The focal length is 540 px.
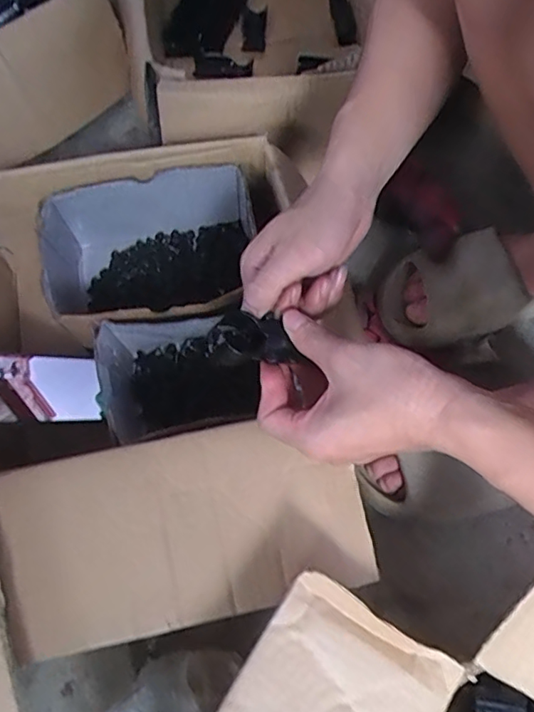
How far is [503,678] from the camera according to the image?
1.188ft

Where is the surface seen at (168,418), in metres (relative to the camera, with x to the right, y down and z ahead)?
(-0.098, 0.062, 0.539)

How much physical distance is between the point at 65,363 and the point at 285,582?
0.299 metres

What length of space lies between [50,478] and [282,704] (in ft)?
0.742

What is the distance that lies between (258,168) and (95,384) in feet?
0.929

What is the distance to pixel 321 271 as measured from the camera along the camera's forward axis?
372 mm

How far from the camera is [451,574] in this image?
51.9 cm

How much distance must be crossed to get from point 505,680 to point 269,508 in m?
0.193

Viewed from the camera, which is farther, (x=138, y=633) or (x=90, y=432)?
(x=90, y=432)

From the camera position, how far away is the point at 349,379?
32.1 centimetres

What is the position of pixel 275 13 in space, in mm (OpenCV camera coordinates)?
(11, -478, 755)

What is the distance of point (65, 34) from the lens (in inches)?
26.91

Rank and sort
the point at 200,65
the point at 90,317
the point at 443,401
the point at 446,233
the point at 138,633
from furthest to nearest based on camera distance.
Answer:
the point at 200,65
the point at 446,233
the point at 90,317
the point at 138,633
the point at 443,401

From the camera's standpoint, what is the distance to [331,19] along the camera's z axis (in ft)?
2.490

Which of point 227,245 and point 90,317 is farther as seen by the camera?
point 227,245

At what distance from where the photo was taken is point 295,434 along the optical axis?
340 mm

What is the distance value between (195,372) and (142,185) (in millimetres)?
197

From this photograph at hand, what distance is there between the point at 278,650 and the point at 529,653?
0.166 m

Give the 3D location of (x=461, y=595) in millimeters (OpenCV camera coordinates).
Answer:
(184, 226, 511)

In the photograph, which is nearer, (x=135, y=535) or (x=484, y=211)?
(x=135, y=535)

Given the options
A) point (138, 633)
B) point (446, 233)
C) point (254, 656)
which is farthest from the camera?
point (446, 233)

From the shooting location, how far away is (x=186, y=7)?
759 millimetres

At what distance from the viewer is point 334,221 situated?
36.7 cm
